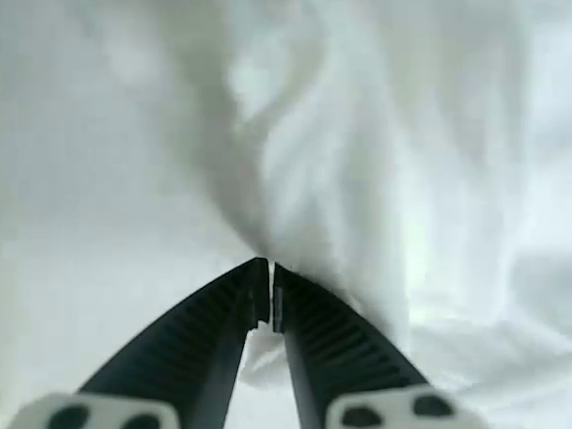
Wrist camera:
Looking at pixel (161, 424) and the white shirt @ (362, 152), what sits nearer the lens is pixel (161, 424).
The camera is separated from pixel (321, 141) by 0.12 meters.
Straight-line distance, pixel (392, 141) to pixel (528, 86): 0.04 meters.
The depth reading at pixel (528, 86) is 0.11 meters.
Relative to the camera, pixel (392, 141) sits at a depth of 0.11 meters.
